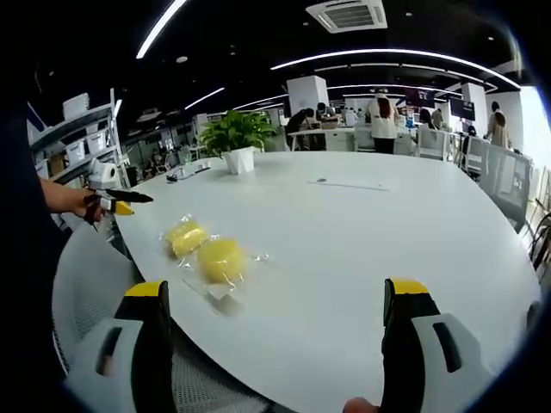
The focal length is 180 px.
Does pixel (384,194) sit beyond the 35 cm mark from the camera? yes
the depth at pixel (359,77)? Give it in centimetres. A rough figure will do. Tell me briefly. Roughly 453 cm from the viewpoint.
Any squarish yellow block in view? yes
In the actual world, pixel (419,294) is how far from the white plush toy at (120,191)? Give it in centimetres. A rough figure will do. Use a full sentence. This image doesn't seem to have a white plush toy in it.
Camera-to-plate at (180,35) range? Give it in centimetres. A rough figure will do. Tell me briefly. I don't see any plate in this image.
Where in the image can you see a round yellow block? (221,259)
